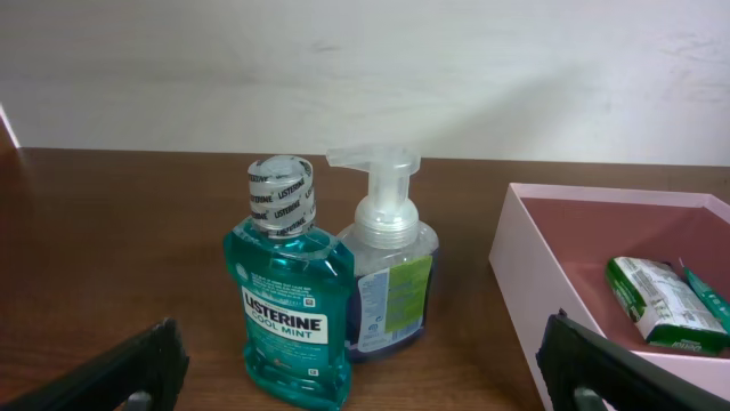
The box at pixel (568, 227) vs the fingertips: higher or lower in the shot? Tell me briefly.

In the shot, the box at pixel (568, 227) appears higher than the fingertips.

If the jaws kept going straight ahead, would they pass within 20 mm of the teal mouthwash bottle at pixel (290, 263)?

No

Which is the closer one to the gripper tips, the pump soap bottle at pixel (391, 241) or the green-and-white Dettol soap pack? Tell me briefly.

The closer one is the pump soap bottle.

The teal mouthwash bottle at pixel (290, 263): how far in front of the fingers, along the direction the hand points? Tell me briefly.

84 mm ahead.

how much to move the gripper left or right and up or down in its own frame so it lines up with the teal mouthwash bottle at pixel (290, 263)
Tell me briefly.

Move 37 mm to the left and 35 mm down.

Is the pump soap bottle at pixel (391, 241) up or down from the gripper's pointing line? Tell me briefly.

Shift down.

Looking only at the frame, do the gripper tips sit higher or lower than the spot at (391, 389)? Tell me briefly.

In the frame, the gripper tips appear higher than the spot at (391, 389).

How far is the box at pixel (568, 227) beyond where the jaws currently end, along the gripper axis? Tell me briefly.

251 mm more.

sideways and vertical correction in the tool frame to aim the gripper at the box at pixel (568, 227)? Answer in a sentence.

The gripper should go 202 mm to the right and 109 mm down.

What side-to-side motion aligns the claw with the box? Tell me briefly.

Looks like 202 mm to the right.

